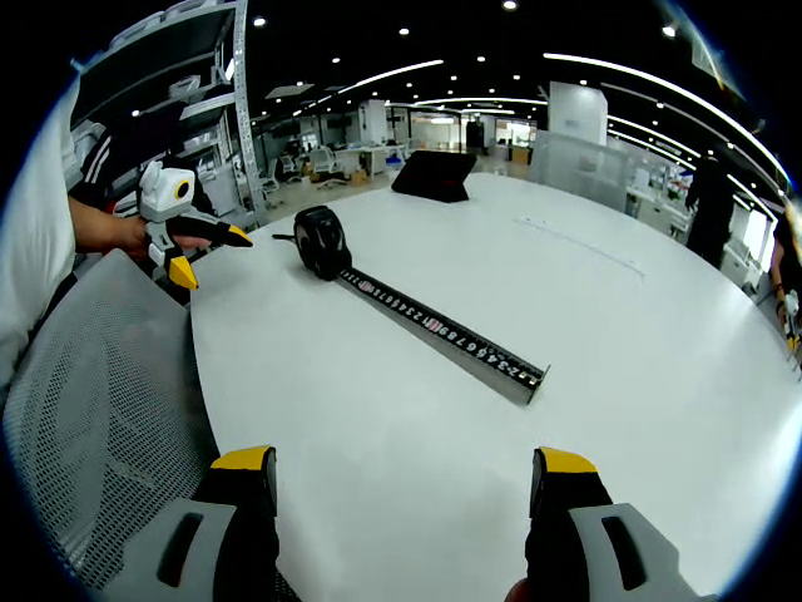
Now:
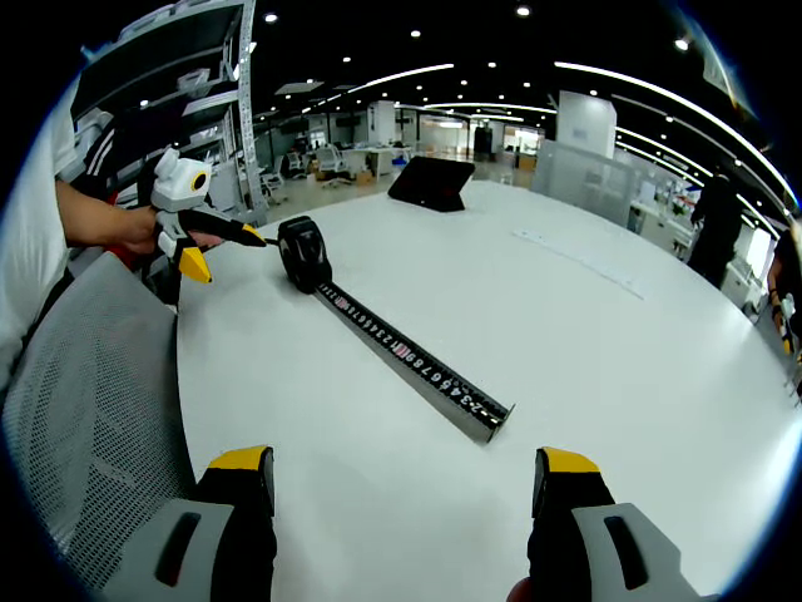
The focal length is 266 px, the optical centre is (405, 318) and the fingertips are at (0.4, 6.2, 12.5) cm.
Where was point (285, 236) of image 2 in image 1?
[303, 224]
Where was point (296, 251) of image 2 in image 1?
[316, 238]
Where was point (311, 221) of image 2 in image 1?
[328, 209]
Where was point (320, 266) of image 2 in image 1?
[339, 253]
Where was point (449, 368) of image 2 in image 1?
[483, 337]
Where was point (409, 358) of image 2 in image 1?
[442, 331]
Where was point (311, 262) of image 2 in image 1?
[331, 249]
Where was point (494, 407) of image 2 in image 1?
[530, 370]
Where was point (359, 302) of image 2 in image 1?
[384, 284]
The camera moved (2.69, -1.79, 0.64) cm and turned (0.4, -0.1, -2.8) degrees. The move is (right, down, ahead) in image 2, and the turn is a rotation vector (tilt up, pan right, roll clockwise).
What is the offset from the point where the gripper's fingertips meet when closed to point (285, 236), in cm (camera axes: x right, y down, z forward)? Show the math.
Match in image 1: (303, 224)
Lens distortion: too large to triangulate
Depth ≈ 28.4 cm
Right of the camera ≈ -14.4 cm
Down from the camera ≈ -9.8 cm
Offset = (right, down, depth) - fingertips = (-14.4, -9.8, 28.4) - (0.4, 6.2, 12.5) = (-14.8, -16.0, 15.9) cm
Is that point where the fingertips would close? no
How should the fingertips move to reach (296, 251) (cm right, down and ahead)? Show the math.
Match in image 1: (316, 238)
Lens distortion: too large to triangulate
Depth ≈ 27.9 cm
Right of the camera ≈ -12.5 cm
Down from the camera ≈ -7.6 cm
Offset = (right, down, depth) - fingertips = (-12.5, -7.6, 27.9) - (0.4, 6.2, 12.5) = (-12.9, -13.8, 15.4) cm
Is that point where the fingertips would close? no
